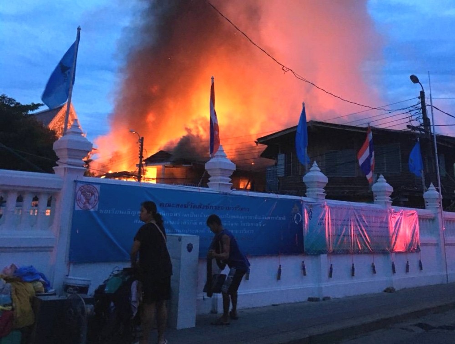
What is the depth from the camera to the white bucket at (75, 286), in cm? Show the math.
Edges: (63, 283), (89, 286)
Real span across the view ~ 32.9 cm
Span in the image = sqrt((89 - 63)**2 + (286 - 283)**2) = 26 px
Focal length ~ 390 px
Distance from the camera = focal length * real span / span in the image = 390 * 32.9 / 26 = 493.5 cm
